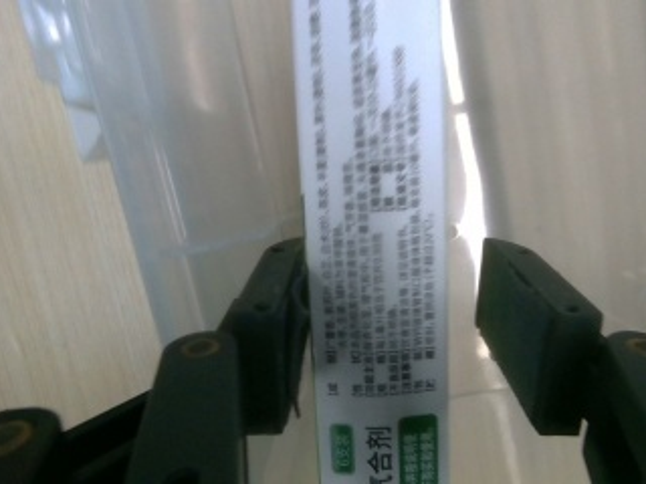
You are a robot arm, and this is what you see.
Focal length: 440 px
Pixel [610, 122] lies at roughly 175 millimetres from the camera.
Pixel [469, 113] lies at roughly 177 millimetres from the camera.
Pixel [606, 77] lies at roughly 172 millimetres from the camera.
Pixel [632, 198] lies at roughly 180 millimetres from the camera.
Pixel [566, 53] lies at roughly 171 millimetres from the camera.
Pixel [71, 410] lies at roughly 210 millimetres from the camera.
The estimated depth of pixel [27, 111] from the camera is 186 millimetres.
